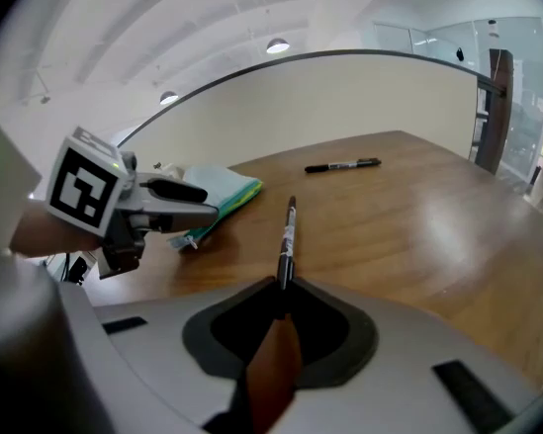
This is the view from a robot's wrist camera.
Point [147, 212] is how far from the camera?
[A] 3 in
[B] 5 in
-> B
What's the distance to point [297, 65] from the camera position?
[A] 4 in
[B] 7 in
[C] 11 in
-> C
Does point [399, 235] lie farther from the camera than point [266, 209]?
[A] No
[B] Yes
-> A
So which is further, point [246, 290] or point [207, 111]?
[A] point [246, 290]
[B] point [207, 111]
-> B
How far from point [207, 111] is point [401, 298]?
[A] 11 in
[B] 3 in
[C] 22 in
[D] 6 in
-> C
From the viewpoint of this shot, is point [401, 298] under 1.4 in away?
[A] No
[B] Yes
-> A
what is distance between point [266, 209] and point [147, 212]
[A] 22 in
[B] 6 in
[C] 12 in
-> B
